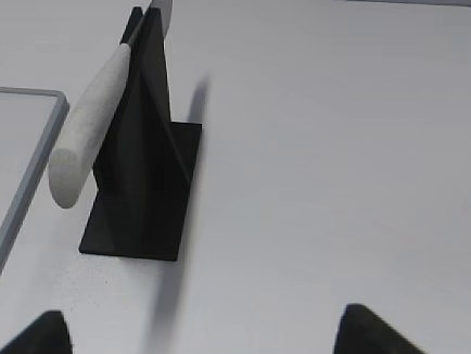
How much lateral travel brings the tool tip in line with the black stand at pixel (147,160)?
Left by 0.039 meters.

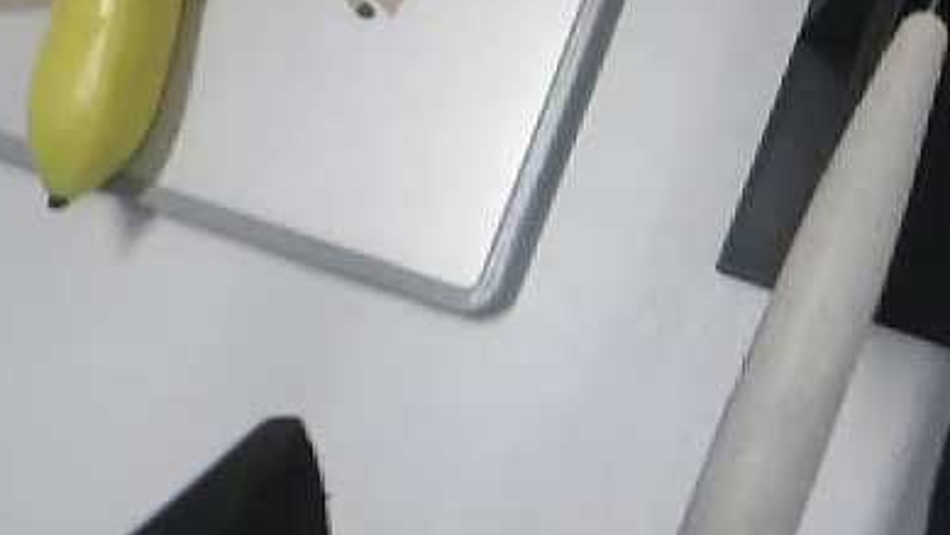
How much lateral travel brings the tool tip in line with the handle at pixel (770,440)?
Right by 0.024 meters.

